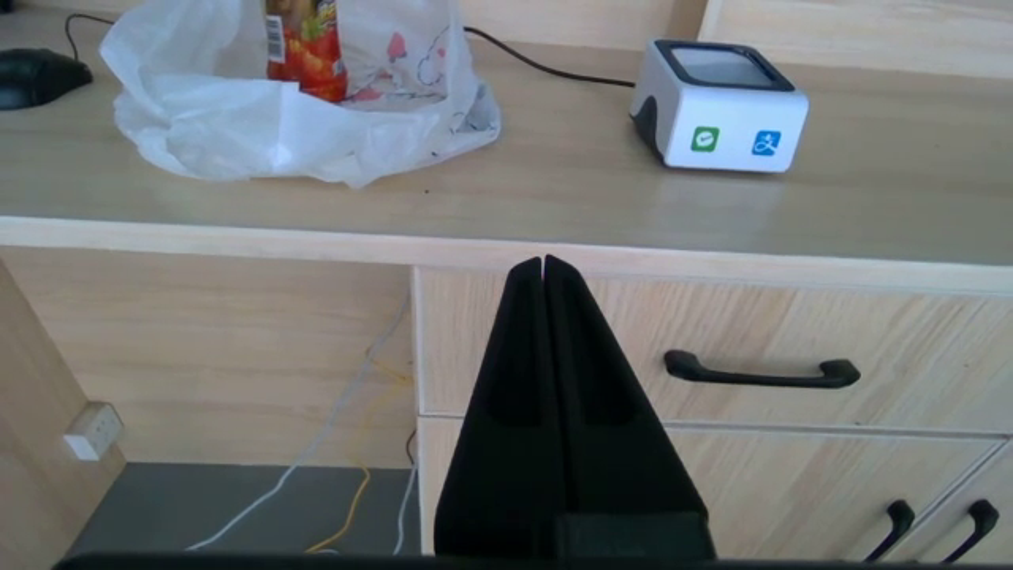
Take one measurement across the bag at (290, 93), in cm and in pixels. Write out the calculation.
Actual size ≈ 24.7 cm
Opposite edges: (124, 93), (491, 93)
Apparent size = 491 - 124 = 367 px
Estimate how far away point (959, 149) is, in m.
0.426
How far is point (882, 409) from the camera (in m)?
0.390
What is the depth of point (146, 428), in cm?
109.1
